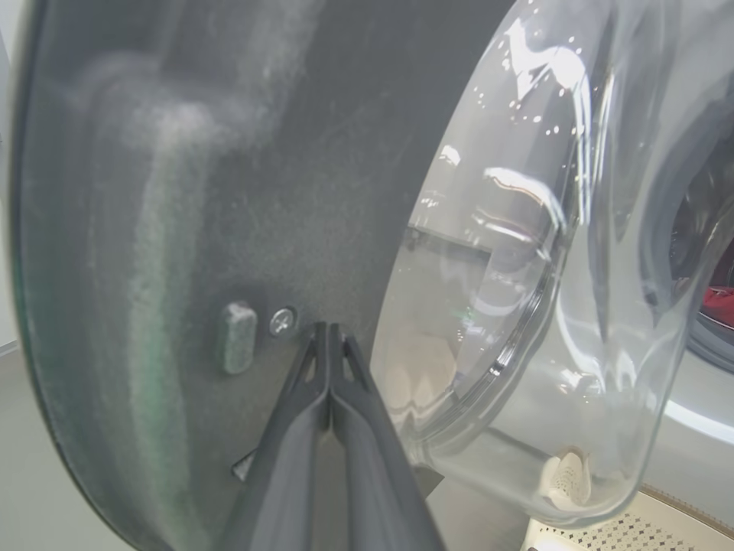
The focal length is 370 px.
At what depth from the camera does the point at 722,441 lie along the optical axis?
0.432 m

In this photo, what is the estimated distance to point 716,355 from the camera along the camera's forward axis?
42.5 cm

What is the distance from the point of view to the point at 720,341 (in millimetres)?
430

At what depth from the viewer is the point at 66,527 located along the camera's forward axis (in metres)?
0.370

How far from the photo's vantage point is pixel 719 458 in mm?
435

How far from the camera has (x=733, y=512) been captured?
0.436 metres

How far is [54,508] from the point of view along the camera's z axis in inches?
15.01

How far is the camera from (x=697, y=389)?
434 mm
